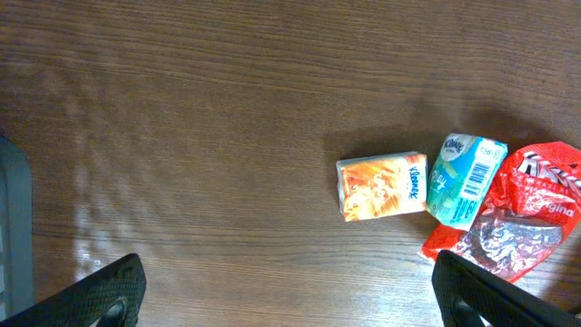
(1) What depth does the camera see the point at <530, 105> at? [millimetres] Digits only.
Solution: 272
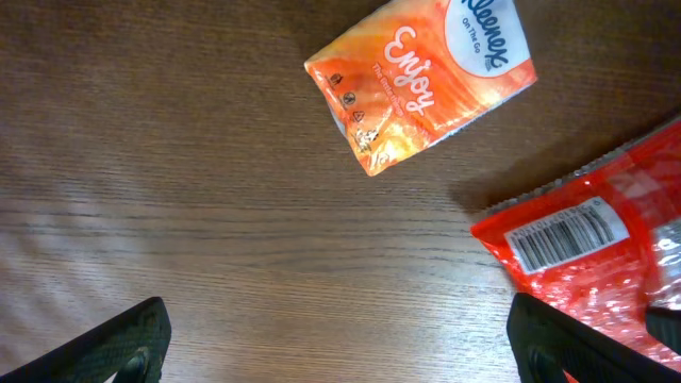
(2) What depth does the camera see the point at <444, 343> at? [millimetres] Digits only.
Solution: 206
